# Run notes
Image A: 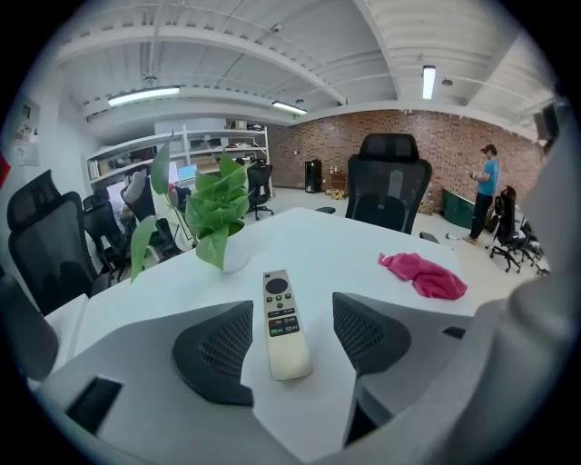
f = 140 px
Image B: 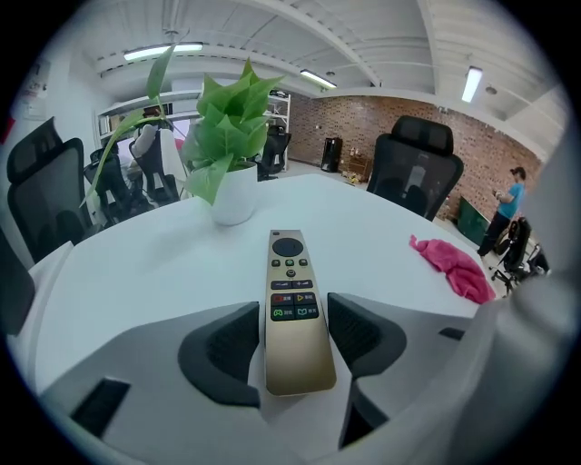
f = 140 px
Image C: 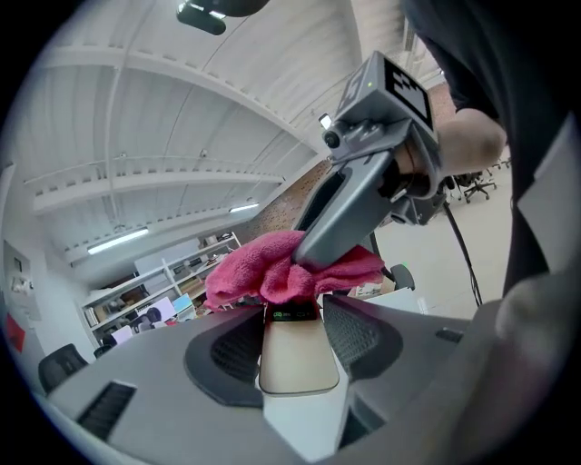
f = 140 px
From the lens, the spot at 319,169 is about four hundred five centimetres away.
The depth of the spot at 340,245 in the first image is thirty-two centimetres.
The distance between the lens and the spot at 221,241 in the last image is three hundred twenty-five centimetres.
